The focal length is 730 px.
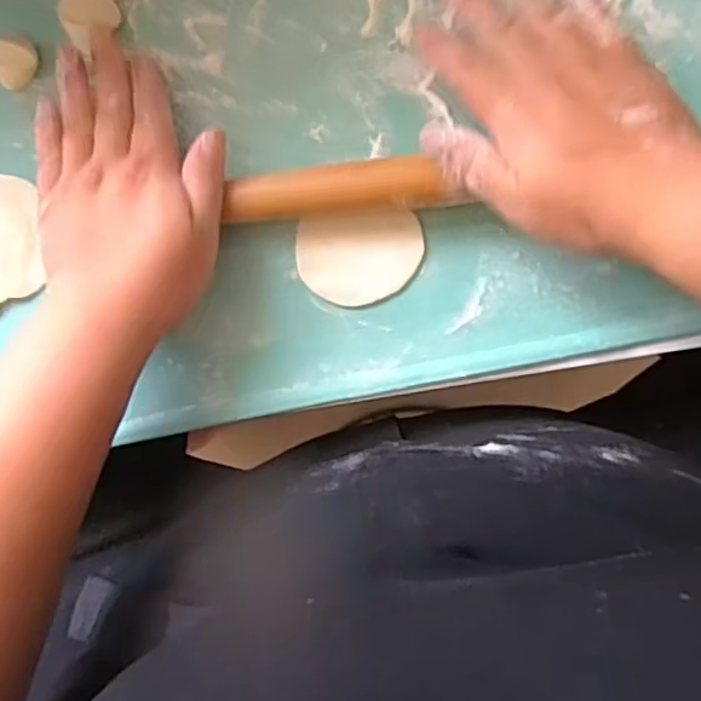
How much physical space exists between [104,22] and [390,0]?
147 mm

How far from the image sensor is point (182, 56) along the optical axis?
1.218 feet

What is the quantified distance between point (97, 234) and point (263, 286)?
90 millimetres

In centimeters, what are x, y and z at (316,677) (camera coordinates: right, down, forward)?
(-0.9, 8.2, 19.2)

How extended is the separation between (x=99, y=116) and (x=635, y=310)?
0.921 ft

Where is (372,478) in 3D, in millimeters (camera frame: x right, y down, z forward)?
(9, 58, 342)

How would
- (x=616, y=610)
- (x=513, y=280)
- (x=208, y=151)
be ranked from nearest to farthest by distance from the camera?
1. (x=616, y=610)
2. (x=208, y=151)
3. (x=513, y=280)

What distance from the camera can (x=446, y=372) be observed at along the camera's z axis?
1.215ft

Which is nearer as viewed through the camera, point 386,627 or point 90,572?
point 386,627

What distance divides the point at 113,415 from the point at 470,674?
0.19 m

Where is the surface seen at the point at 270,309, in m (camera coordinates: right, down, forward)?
(-0.042, -0.022, 0.377)

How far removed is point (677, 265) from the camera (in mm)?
296

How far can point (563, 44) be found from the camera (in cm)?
32.5

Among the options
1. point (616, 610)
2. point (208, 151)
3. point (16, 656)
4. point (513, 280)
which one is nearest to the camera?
point (616, 610)

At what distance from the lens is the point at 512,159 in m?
0.32

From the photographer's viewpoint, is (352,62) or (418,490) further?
(352,62)

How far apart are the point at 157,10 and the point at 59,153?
9.7 centimetres

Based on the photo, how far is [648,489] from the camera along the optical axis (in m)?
0.34

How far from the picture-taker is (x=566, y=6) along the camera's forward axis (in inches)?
13.04

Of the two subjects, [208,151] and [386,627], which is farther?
[208,151]

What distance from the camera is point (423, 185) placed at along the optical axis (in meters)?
0.34

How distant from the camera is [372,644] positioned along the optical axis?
200 mm

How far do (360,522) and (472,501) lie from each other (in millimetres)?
49
